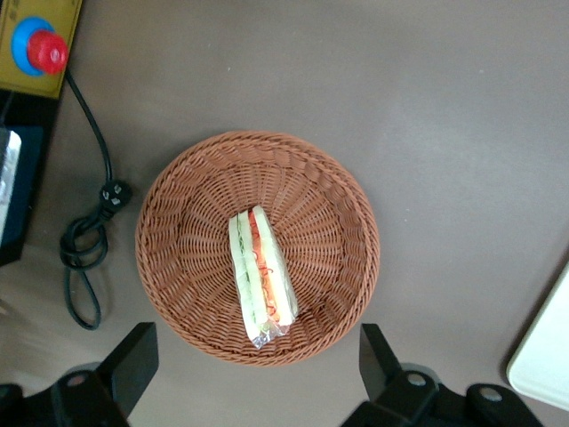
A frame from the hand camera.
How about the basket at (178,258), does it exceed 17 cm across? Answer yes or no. Yes
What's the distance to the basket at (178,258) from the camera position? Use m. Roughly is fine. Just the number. 0.46
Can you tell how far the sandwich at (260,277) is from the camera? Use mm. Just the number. 377
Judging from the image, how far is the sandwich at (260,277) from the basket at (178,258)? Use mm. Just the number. 144
